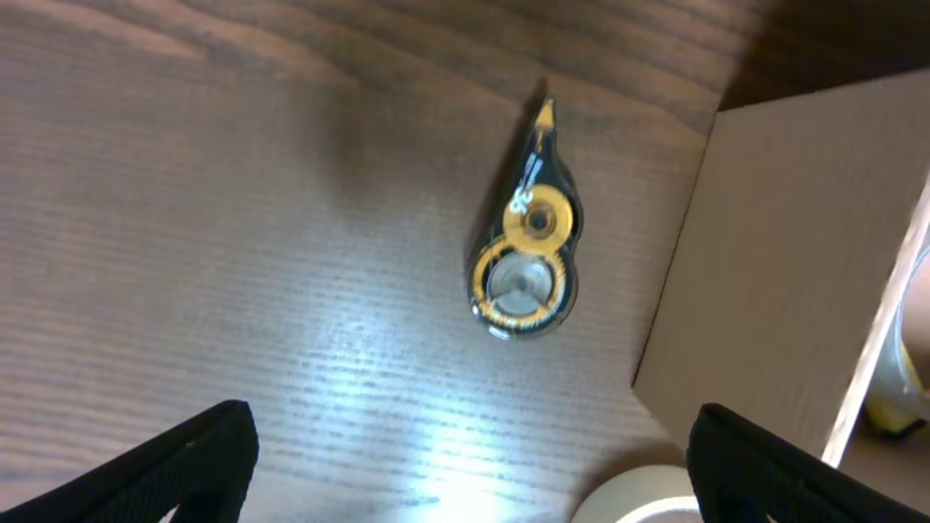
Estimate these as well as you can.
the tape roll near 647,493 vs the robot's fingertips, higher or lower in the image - lower
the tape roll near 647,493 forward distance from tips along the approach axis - 7.9 cm
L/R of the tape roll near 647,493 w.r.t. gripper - right
